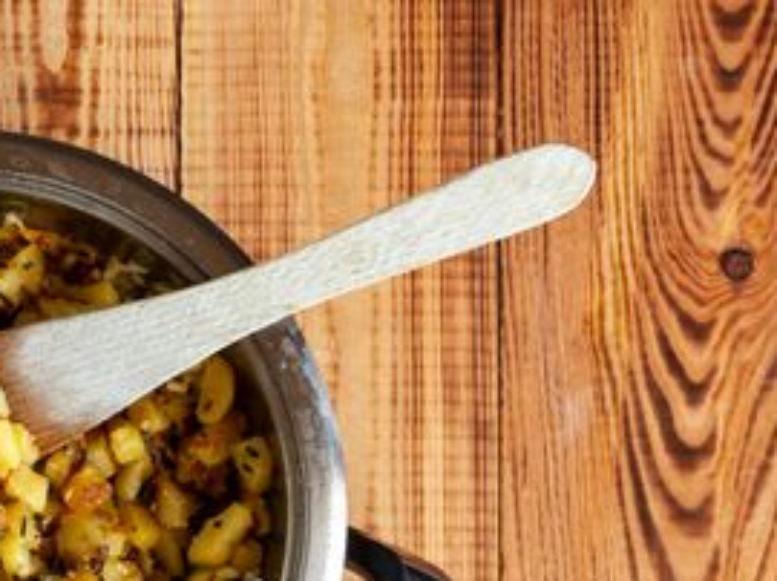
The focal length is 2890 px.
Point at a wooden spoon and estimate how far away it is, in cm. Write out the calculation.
Position in the image: (269, 294)
Edge pixels: (10, 398), (591, 162)
Apparent size = sqrt((591 - 10)^2 + (398 - 162)^2) = 627 px
Physical size: about 20.4 cm
Distance = focal length * physical size / apparent size = 2890 * 20.4 / 627 = 94.0 cm
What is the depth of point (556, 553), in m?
1.095
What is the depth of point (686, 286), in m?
1.100
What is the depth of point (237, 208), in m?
1.087
